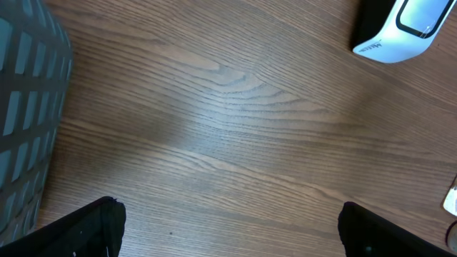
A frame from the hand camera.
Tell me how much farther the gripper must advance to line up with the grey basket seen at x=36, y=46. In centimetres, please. About 8.6 centimetres.
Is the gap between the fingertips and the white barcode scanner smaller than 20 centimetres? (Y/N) N.
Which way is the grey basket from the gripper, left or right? Left.
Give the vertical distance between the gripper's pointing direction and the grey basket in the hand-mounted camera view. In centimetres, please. Up 5.5 centimetres.
